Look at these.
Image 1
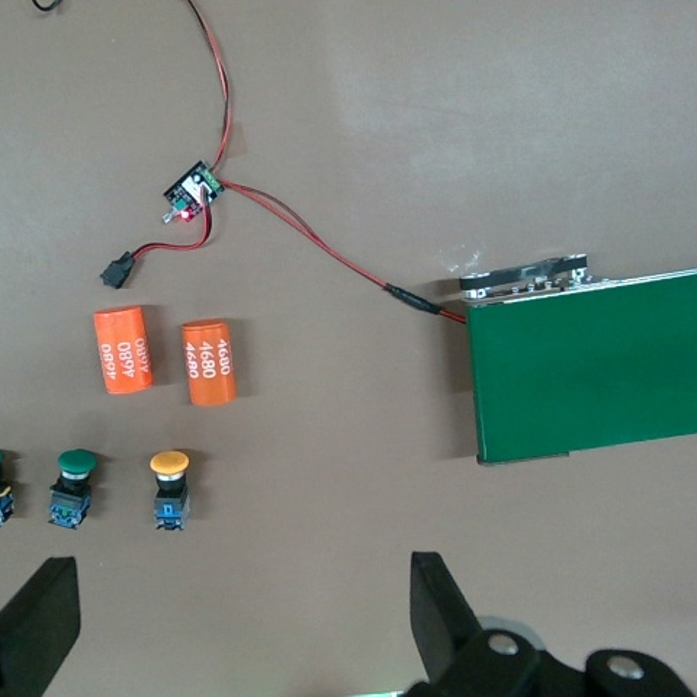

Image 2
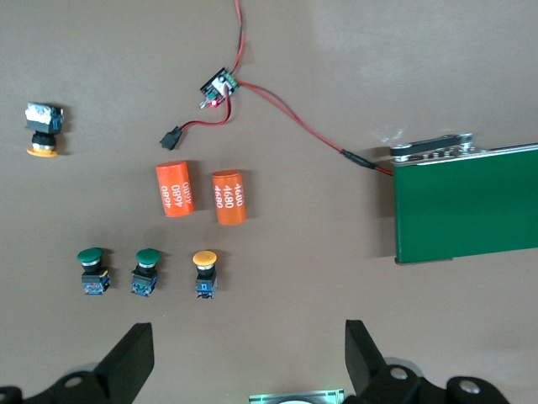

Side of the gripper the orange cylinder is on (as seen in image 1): left
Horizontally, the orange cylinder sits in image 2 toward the left.
